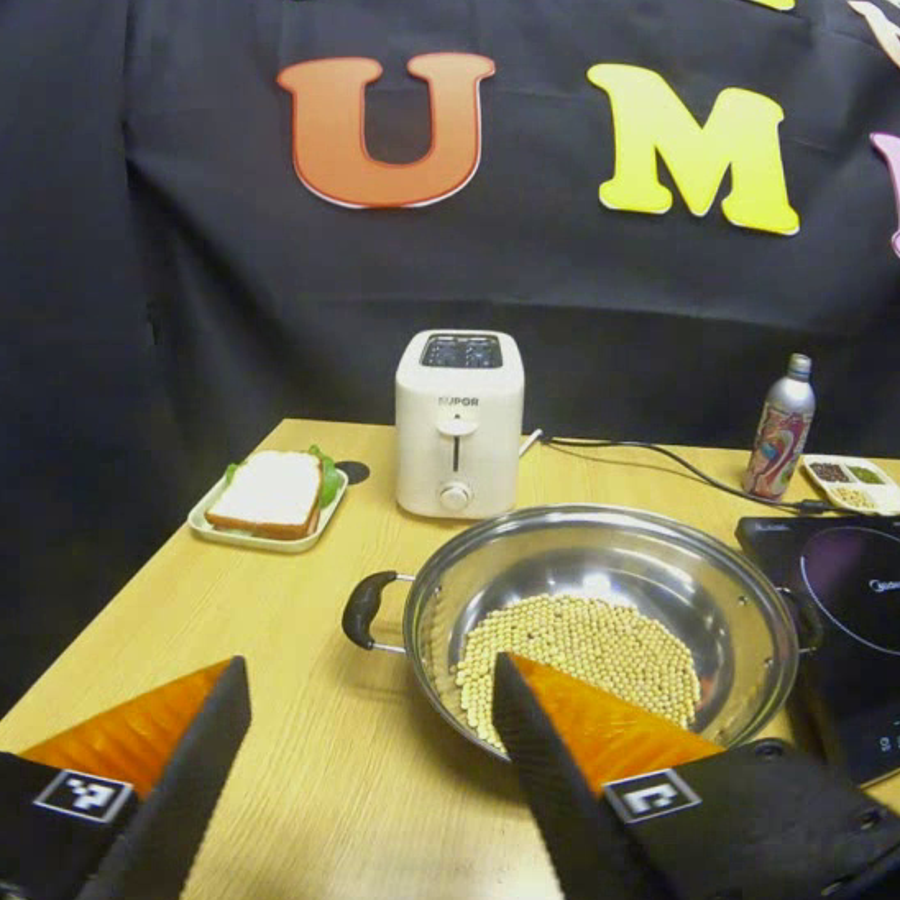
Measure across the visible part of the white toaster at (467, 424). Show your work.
Actual size: about 11.0 cm
Edges: (396, 424), (521, 424)
Apparent size = 521 - 396 = 125 px
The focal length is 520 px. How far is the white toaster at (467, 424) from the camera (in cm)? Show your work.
Distance from the camera = focal length * actual size / apparent size = 520 * 11.0 / 125 = 45.8 cm
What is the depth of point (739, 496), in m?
0.510
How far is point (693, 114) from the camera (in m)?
0.520
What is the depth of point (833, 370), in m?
0.632
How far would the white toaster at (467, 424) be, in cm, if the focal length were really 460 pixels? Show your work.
Distance from the camera = focal length * actual size / apparent size = 460 * 11.0 / 125 = 40.5 cm
